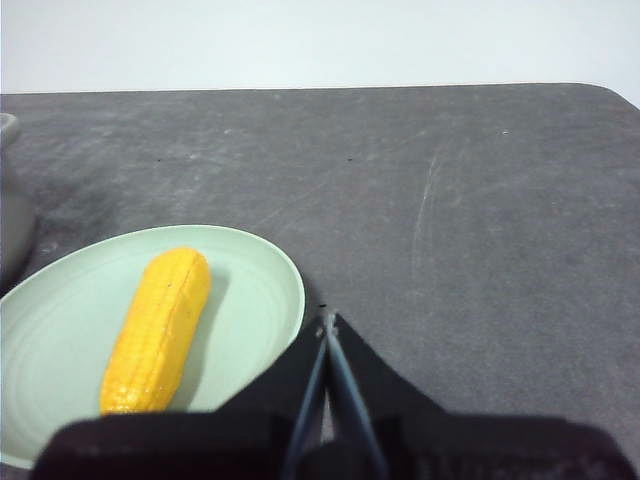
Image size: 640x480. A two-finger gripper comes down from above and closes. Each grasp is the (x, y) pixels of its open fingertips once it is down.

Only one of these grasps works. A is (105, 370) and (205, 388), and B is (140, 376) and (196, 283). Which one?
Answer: A

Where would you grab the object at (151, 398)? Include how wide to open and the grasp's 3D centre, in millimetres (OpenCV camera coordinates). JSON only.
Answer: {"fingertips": [[113, 331], [224, 328]], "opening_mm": 71, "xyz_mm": [-101, 58, 287]}

